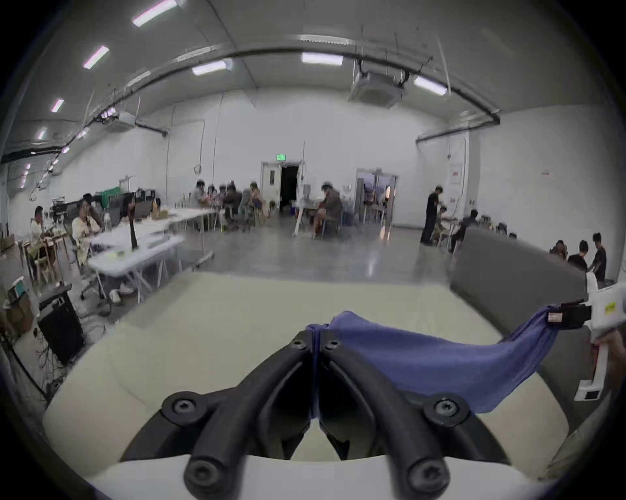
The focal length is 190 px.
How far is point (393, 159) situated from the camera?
243.28 inches

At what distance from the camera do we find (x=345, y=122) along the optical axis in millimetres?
5730

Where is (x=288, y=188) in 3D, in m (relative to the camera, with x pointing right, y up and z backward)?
(-0.903, 2.269, -6.560)

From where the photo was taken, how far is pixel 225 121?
550.3 cm

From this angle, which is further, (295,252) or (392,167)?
(392,167)

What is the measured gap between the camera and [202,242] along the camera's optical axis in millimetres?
2401

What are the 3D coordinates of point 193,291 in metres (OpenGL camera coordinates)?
(-0.684, -0.236, -0.901)

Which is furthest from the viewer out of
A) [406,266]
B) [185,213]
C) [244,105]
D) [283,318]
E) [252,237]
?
[244,105]

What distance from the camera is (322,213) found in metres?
3.958

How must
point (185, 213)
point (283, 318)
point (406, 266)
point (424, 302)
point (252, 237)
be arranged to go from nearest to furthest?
point (283, 318)
point (424, 302)
point (185, 213)
point (406, 266)
point (252, 237)

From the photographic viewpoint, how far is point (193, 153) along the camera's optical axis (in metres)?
5.773

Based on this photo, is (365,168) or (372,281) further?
(365,168)

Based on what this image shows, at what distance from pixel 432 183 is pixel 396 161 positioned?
191.2 centimetres

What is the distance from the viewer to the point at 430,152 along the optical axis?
5994 millimetres

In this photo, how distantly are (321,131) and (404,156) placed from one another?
3.352 m

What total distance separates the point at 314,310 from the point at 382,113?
7.763 meters

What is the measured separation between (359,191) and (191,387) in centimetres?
710.4

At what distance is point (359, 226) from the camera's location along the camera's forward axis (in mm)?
6365

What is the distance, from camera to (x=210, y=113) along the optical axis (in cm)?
530.5

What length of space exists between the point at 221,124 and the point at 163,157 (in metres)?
3.081

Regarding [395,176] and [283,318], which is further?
[395,176]

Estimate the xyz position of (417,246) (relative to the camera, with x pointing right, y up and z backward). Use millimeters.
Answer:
(2797, 104, -4490)

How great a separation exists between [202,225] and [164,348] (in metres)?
2.146
